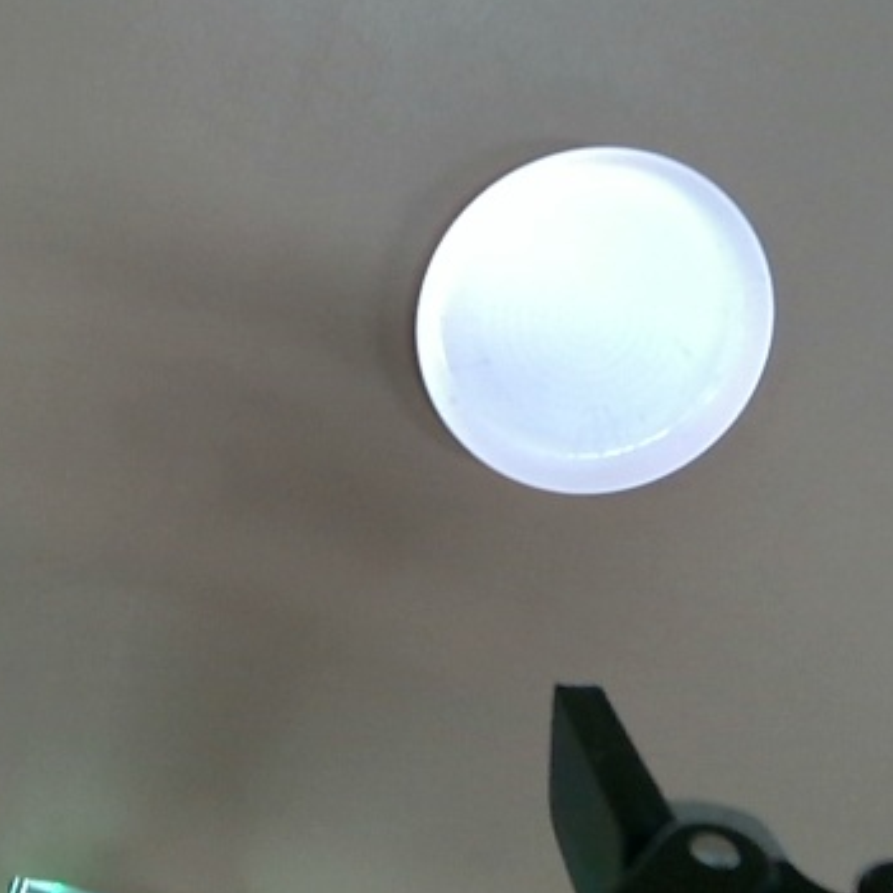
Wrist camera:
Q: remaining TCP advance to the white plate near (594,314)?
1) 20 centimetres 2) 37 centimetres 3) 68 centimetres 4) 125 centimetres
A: 2)
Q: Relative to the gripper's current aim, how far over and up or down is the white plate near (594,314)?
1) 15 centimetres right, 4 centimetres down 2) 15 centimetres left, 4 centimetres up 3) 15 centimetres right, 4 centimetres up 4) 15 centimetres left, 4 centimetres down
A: 3)
